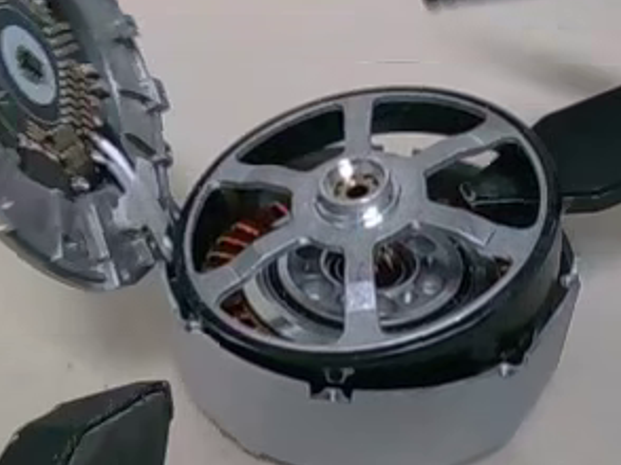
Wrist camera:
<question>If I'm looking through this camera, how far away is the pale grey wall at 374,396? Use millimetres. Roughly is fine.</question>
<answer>~144 millimetres</answer>
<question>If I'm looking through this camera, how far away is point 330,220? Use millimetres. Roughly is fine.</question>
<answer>~160 millimetres</answer>
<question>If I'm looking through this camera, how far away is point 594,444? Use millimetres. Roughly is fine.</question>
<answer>~169 millimetres</answer>
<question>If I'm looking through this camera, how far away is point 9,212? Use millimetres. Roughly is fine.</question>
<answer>~128 millimetres</answer>
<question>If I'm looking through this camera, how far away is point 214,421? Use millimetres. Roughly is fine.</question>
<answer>~173 millimetres</answer>
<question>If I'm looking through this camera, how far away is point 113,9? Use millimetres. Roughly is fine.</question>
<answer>~173 millimetres</answer>
